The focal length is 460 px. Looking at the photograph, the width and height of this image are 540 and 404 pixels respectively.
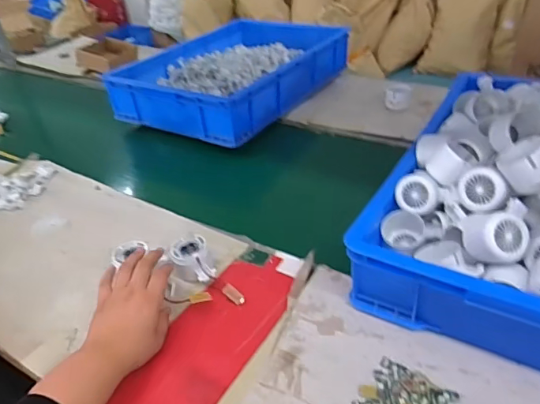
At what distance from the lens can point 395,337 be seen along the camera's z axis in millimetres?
596

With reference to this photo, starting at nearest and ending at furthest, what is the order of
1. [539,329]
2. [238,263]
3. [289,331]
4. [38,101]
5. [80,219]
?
[539,329] < [289,331] < [238,263] < [80,219] < [38,101]

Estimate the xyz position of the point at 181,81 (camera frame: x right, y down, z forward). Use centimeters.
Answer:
(-25.0, -34.2, 129.4)

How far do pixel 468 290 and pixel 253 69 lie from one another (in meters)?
0.890

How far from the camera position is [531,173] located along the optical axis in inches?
20.81

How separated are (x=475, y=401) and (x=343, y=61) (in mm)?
1111

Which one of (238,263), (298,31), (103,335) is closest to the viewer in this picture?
(103,335)

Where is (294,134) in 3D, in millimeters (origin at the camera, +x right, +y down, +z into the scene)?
(64, -173, 1166)

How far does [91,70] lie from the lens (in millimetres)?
1561

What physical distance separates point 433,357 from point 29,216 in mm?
774

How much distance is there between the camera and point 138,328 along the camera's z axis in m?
0.555

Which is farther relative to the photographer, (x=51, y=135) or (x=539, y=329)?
(x=51, y=135)

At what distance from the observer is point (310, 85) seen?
125.8cm

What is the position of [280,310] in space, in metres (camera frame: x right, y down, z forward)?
(0.015, 0.154, 0.644)

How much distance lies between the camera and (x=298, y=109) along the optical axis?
1191 mm

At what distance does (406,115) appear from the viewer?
3.814 ft

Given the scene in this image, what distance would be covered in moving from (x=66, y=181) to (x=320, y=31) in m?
0.897

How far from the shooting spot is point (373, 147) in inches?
42.20

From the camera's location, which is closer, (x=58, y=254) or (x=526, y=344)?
(x=526, y=344)

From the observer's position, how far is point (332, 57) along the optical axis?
4.378 ft

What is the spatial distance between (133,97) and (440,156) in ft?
2.553

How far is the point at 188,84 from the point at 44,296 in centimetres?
75.8

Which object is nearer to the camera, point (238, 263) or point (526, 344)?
point (526, 344)
